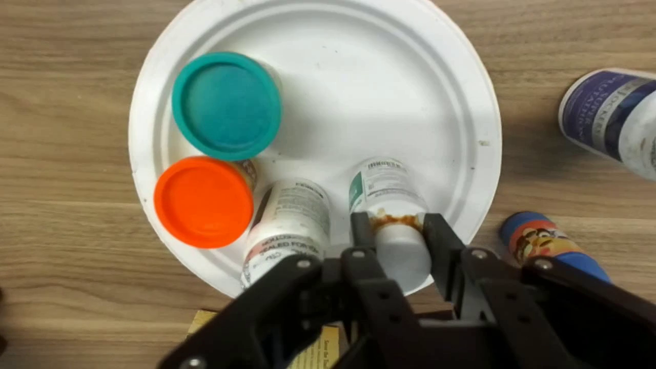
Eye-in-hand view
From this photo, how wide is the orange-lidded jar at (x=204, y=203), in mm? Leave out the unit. 51
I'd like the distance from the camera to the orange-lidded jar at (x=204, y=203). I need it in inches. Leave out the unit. 7.7
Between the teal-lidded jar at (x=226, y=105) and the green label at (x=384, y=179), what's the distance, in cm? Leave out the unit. 8.9
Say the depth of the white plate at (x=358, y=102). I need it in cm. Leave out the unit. 22.4
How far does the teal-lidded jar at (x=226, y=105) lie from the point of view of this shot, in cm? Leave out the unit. 17.7
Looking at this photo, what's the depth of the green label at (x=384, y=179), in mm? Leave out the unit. 204
